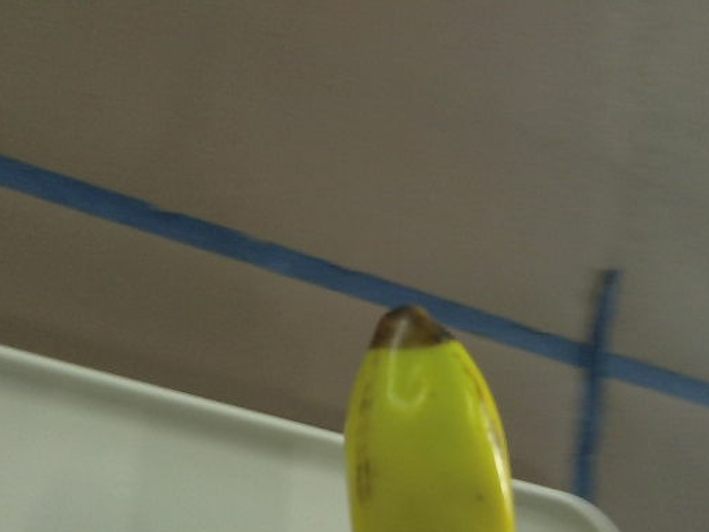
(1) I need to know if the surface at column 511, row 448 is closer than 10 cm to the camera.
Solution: No.
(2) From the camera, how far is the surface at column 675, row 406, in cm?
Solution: 24.9
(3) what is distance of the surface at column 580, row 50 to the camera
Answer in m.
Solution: 0.269
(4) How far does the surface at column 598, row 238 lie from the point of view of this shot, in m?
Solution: 0.255
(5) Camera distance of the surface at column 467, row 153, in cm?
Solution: 24.9
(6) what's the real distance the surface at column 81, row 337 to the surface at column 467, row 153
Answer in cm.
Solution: 15.2
